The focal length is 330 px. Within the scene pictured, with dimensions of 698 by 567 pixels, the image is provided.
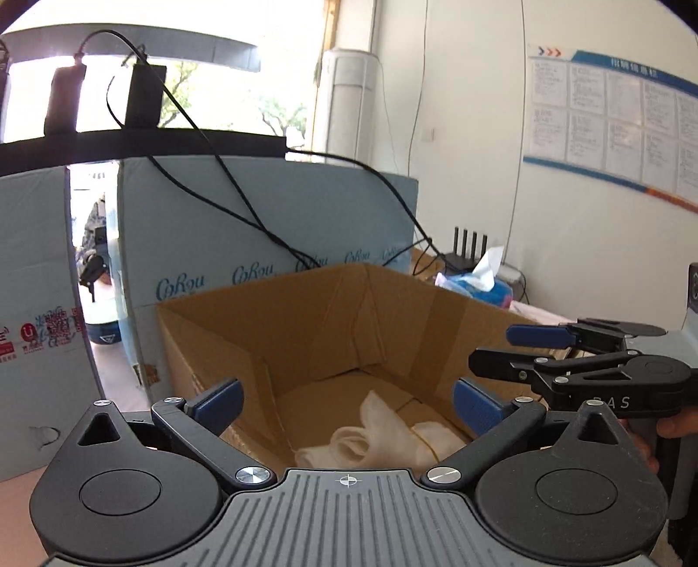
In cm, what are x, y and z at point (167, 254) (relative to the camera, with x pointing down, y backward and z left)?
(-4.4, -27.3, 17.4)

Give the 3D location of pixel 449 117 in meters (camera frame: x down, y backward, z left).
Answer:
(-1.109, -1.672, -0.596)

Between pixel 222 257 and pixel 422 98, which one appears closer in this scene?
pixel 222 257

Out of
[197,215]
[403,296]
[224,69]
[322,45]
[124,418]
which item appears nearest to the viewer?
[124,418]

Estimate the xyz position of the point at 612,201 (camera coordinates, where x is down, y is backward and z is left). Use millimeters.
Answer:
(-524, -1231, -1369)

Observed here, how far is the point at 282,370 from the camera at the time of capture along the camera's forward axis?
1.204 feet

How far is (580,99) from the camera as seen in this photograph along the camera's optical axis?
1.157 m

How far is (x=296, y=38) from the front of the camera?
2381mm

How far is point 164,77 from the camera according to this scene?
0.216 m

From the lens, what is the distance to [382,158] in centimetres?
196.3

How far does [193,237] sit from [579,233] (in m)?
1.789

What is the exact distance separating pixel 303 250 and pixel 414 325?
0.164m

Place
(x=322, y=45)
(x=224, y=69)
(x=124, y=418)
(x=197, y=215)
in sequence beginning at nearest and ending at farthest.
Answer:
(x=124, y=418) < (x=197, y=215) < (x=322, y=45) < (x=224, y=69)

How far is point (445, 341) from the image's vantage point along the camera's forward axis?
1.221ft

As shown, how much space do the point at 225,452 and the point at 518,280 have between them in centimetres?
180.0

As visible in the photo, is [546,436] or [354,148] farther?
[354,148]

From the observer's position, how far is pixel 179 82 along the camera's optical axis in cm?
241.9

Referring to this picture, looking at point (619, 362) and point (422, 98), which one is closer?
point (619, 362)

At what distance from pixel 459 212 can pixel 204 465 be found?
1.950 m

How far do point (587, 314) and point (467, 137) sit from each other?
48.01 inches

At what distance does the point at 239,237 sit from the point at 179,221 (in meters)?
0.070

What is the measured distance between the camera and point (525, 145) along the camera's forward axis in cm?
145.5

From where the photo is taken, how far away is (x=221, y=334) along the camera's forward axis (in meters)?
0.314
